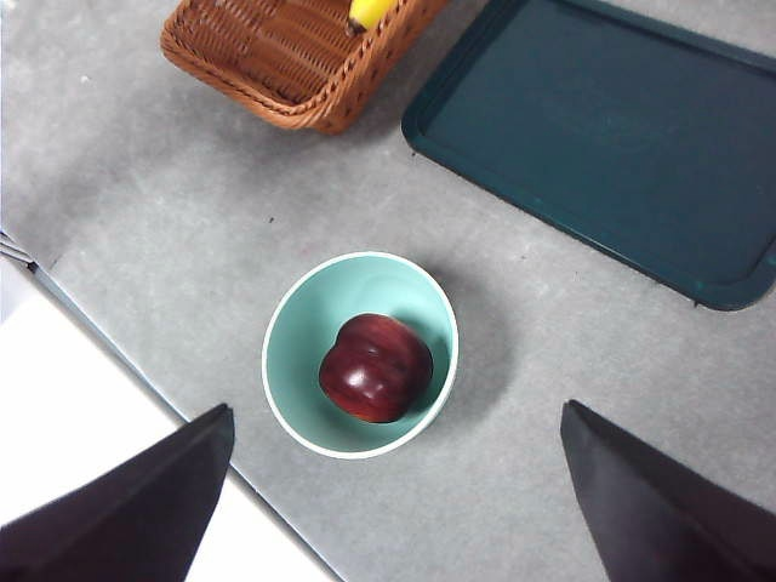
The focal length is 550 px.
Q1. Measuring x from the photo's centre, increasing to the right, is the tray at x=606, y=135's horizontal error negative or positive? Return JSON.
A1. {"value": "positive"}

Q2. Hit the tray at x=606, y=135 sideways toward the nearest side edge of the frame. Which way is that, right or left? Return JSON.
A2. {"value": "right"}

